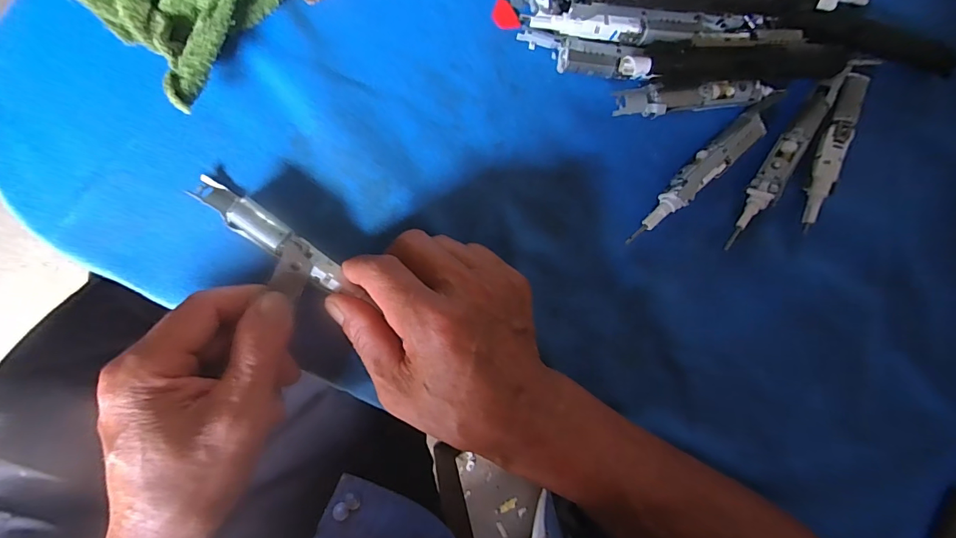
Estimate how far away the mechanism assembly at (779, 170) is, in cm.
28.4
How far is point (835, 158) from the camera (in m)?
0.281
